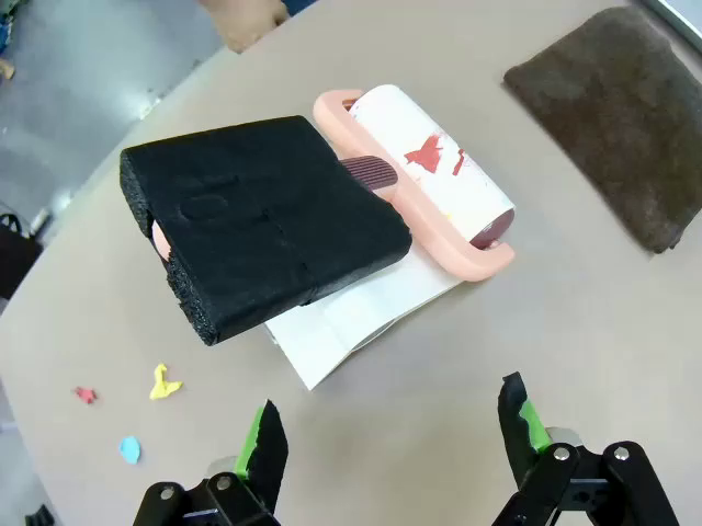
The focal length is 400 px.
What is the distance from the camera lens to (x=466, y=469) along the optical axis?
216 millimetres

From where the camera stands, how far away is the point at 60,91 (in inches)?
34.96

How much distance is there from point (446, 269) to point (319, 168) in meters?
0.074

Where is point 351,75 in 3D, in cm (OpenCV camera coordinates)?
(0.0, -14.8, 27.9)

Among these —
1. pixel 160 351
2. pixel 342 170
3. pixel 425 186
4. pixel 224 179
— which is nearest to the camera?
pixel 224 179

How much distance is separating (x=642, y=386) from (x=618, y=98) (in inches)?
7.96

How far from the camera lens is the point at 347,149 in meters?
0.196

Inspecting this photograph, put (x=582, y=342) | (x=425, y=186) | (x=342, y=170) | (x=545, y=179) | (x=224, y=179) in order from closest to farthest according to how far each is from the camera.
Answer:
(x=224, y=179), (x=342, y=170), (x=425, y=186), (x=582, y=342), (x=545, y=179)

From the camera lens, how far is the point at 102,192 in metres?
0.308

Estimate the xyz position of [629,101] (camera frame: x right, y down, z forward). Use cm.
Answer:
(20.3, -12.3, 22.3)

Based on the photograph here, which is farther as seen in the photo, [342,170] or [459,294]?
[459,294]

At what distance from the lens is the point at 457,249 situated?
7.02 inches

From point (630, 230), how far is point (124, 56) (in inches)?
51.73

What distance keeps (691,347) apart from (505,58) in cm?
25.1

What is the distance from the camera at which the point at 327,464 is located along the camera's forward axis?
9.13 inches

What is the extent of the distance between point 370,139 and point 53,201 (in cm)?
145.4

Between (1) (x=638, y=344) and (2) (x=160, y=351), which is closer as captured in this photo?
(1) (x=638, y=344)

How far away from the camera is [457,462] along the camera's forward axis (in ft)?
0.713

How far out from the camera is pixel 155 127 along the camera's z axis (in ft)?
1.013

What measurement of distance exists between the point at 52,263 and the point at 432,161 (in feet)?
1.160

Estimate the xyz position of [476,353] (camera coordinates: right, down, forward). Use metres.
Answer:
(0.075, 0.051, 0.228)

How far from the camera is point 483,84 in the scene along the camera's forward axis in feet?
0.847

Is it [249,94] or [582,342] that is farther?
[249,94]
